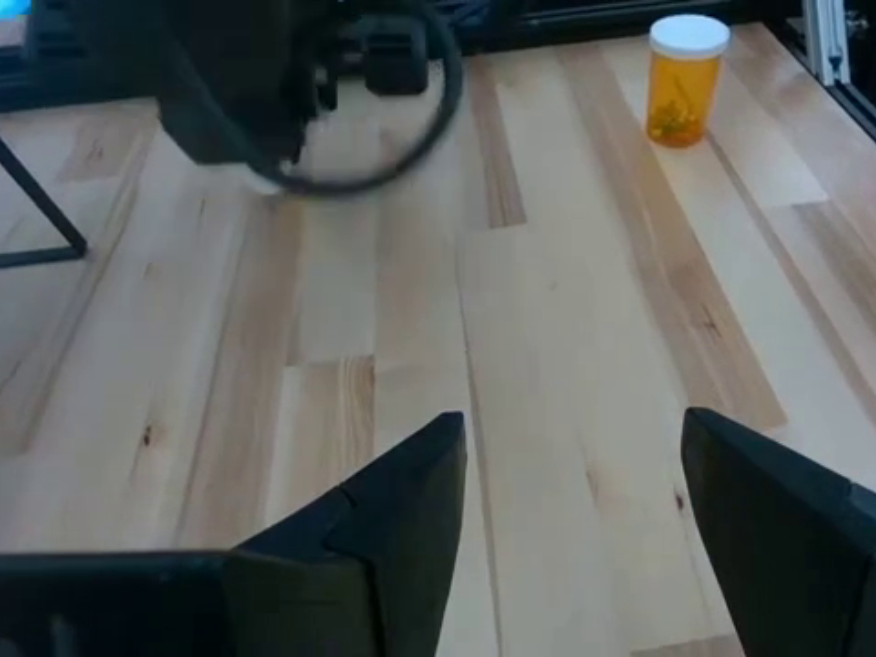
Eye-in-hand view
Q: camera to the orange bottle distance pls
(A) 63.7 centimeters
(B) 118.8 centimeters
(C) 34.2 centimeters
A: C
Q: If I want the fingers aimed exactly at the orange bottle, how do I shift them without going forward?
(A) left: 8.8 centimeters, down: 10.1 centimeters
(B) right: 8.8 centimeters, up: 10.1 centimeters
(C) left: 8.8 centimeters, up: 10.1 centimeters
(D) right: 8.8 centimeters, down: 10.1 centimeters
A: B
